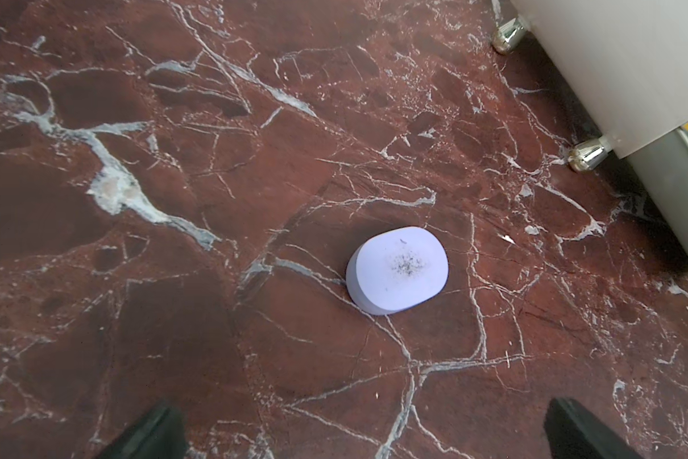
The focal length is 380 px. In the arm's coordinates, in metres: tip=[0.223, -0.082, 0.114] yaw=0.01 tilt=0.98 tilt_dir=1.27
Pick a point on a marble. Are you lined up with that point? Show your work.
Marble: at (162, 74)
Where the gripper would land if lowered vertically: (273, 404)
Offset right in the picture ~ -0.082 m
Offset up in the picture ~ 0.167 m
Picture right, in the arm's axes = (cos(yaw), sin(yaw)) = (cos(0.01), sin(0.01)) = (1.000, 0.010)
Picture up, in the arm's axes = (-sin(yaw), cos(yaw)) = (-0.010, 1.000)
Move = offset right * picture right + offset up * picture up = -0.082 * (1.000, 0.010) + 0.167 * (-0.010, 1.000) = (-0.084, 0.166) m
New position = tip + move = (0.223, -0.082) + (-0.084, 0.166) = (0.139, 0.084) m
Distance to move = sqrt((-0.084)**2 + 0.166**2) = 0.186 m
Lined up (within 0.02 m)? 0.186 >= 0.02, so no
